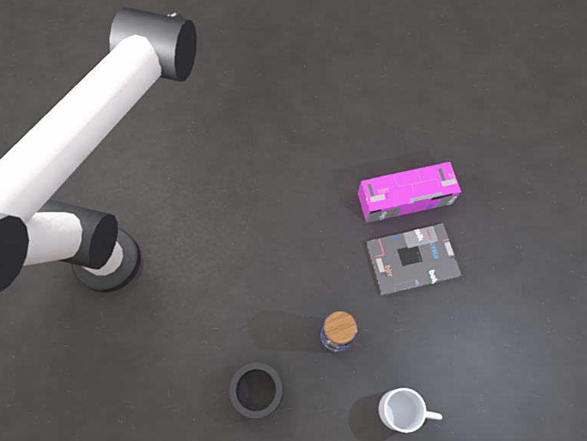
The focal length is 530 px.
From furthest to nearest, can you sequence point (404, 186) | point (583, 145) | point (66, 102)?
1. point (583, 145)
2. point (404, 186)
3. point (66, 102)

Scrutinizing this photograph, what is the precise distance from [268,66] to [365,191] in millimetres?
430

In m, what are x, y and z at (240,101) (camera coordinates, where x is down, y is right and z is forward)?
(-0.286, -0.128, 1.265)

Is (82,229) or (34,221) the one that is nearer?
(34,221)

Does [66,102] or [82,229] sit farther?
[82,229]

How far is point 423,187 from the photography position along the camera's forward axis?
1106mm

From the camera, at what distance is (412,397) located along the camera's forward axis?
1018 mm

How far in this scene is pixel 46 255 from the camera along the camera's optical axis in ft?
2.687

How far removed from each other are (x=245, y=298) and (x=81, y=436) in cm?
40.8

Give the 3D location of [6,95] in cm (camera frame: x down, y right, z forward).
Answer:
(-30.4, -69.8, 128.0)

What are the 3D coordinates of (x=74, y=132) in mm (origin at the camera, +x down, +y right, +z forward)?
(-128, -317, 760)

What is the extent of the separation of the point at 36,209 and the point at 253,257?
495 mm

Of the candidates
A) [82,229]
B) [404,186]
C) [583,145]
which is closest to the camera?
[82,229]

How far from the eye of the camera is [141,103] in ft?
4.156

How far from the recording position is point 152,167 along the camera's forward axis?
120.9 cm

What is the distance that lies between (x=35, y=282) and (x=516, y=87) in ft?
3.901

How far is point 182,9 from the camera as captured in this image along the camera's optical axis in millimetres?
1361

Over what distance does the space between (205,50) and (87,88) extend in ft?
1.890

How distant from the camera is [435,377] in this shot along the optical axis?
1.044m

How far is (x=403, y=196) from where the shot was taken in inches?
43.29

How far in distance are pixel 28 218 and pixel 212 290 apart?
1.497ft

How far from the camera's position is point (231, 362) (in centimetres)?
105.9
